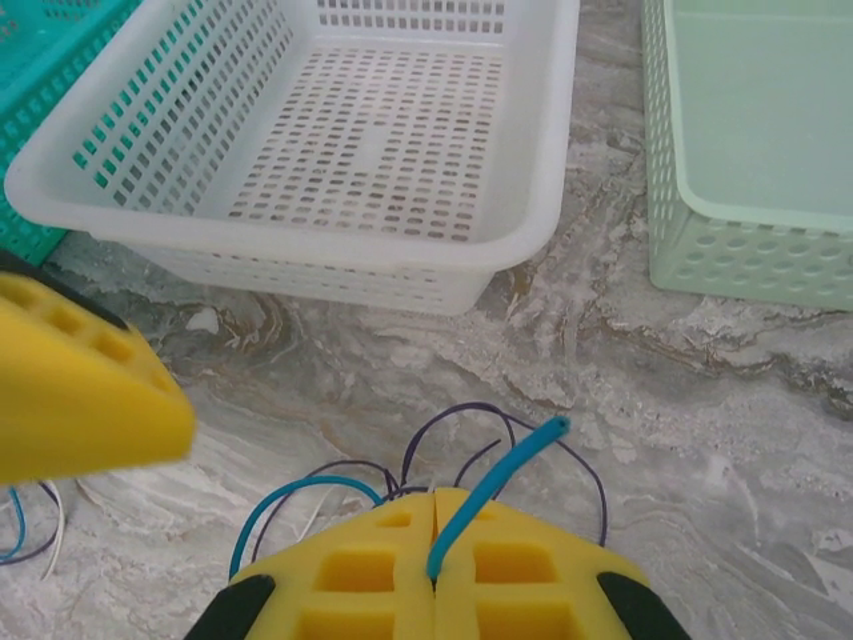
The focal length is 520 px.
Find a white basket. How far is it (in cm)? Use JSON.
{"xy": [440, 260], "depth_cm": 20.6}
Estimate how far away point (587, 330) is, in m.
0.305
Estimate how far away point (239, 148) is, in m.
0.386
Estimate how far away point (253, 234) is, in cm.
22.0
